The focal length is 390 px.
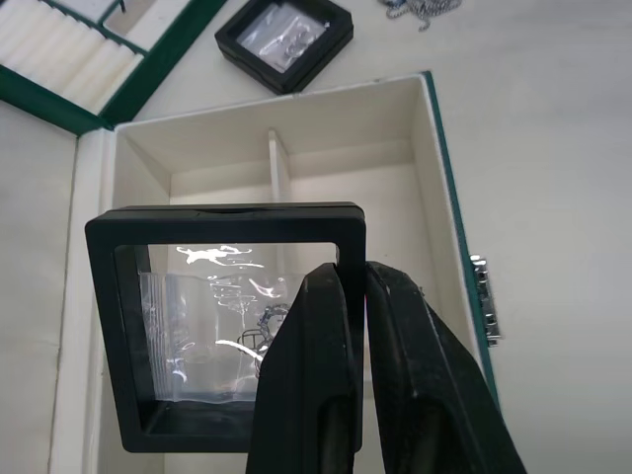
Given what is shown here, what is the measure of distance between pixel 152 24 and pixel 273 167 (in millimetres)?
181

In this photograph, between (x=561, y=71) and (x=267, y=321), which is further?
(x=561, y=71)

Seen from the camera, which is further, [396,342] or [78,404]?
[78,404]

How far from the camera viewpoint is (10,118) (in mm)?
187

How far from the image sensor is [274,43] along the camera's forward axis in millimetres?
274

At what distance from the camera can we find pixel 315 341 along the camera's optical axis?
6.5cm

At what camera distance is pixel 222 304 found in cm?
10.8

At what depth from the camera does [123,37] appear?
0.30 metres

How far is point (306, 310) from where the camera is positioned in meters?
0.07

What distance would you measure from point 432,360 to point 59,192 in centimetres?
21.8

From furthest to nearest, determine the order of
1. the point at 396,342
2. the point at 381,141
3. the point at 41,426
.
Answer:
the point at 381,141
the point at 41,426
the point at 396,342

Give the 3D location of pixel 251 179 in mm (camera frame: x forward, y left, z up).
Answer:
(241, 40, 36)

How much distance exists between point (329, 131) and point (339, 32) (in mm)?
88

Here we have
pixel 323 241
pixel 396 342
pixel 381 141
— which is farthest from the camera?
pixel 381 141

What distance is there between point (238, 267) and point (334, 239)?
0.03 meters

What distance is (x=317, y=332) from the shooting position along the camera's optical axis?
6.7cm

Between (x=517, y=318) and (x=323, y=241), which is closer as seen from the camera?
(x=323, y=241)

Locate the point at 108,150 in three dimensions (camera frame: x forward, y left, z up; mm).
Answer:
(208, 112, 47)

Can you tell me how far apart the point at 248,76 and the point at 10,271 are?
0.621ft

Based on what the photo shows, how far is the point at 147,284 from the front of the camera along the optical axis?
109 mm

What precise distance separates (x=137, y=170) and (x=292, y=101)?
0.10 metres

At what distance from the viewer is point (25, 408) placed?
17.6 cm

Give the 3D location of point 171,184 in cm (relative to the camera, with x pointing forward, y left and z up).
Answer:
(25.0, 9.4, 3.4)
